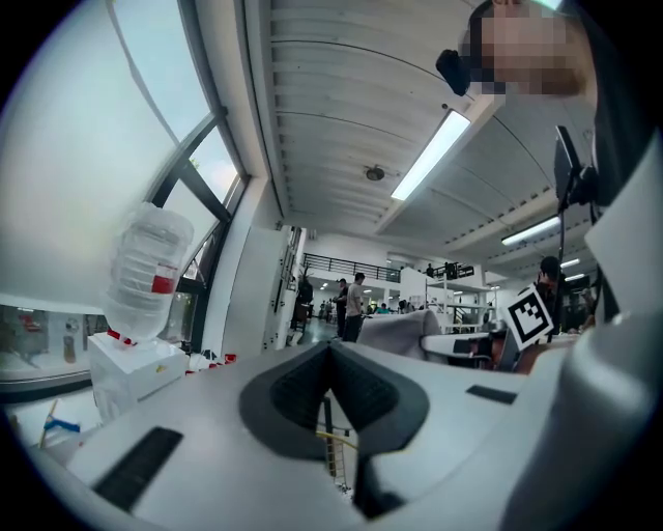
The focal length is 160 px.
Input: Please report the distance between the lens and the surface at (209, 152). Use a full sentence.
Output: The camera sees the surface at (209, 152) at a depth of 3.5 ft.
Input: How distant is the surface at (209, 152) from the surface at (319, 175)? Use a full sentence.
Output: The direct distance between the surface at (319, 175) and the surface at (209, 152) works out to 4.8 ft.
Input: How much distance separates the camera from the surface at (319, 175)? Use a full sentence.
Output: In camera coordinates, the surface at (319, 175) has a depth of 6.9 ft.
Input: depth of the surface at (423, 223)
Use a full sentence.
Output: In this image, the depth of the surface at (423, 223) is roughly 9.2 ft.
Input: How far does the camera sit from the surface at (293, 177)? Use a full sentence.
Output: The distance from the camera to the surface at (293, 177) is 7.3 ft.
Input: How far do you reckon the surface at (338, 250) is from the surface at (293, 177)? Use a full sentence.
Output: Going straight from the surface at (338, 250) to the surface at (293, 177) covers 6.8 ft.
